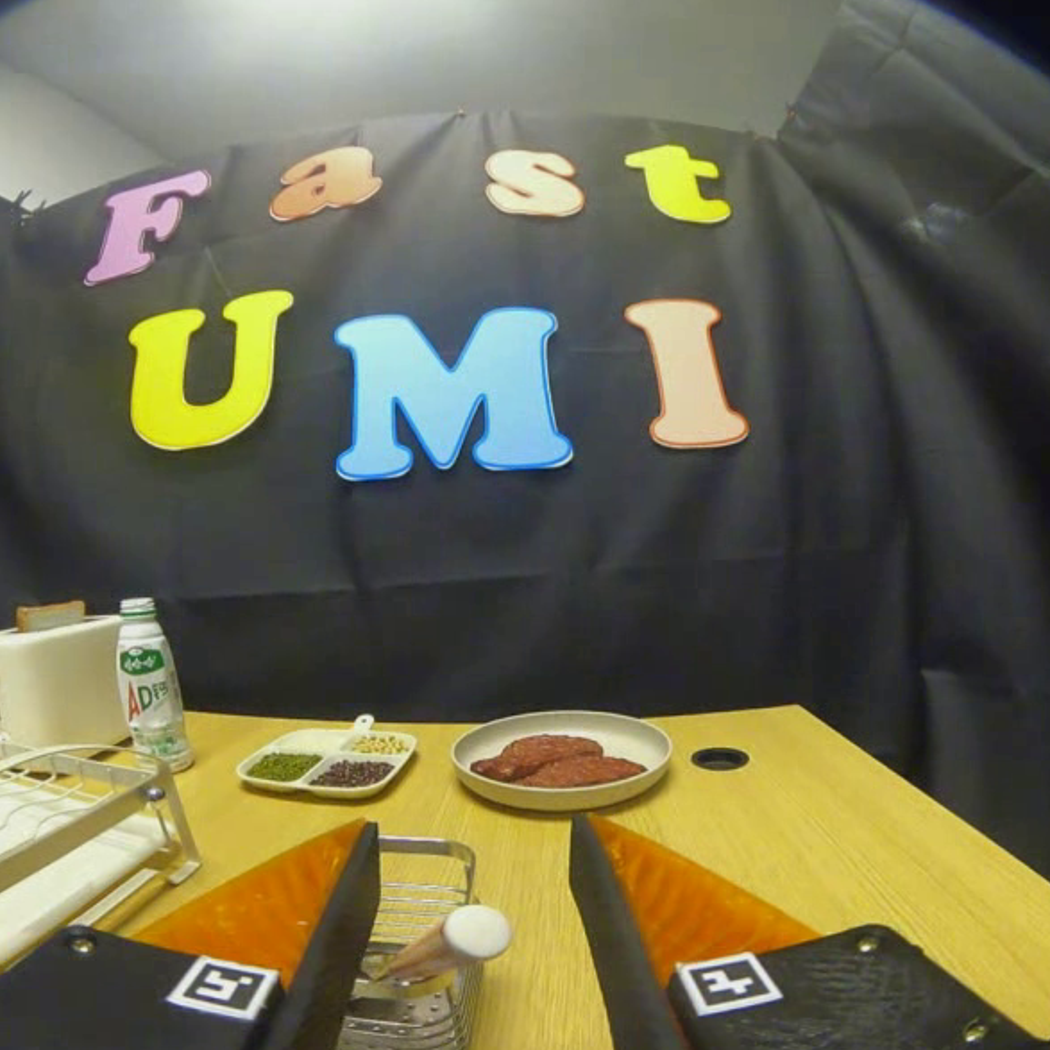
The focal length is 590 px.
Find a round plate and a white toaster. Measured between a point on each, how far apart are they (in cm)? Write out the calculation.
Round plate: at (632, 737), depth ≈ 55.4 cm
White toaster: at (43, 675), depth ≈ 45.2 cm
Offset across the image ≈ 58.4 cm
Depth offset = 55.4 - 45.2 = 10.2 cm
Total distance = sqrt(offset across the image^2 + depth offset^2) = sqrt(58.4^2 + 10.2^2) = 59.3 cm
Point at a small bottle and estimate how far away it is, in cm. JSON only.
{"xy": [147, 657], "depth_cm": 49.5}
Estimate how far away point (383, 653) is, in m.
0.838
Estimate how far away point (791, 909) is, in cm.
25.8
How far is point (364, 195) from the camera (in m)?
0.806
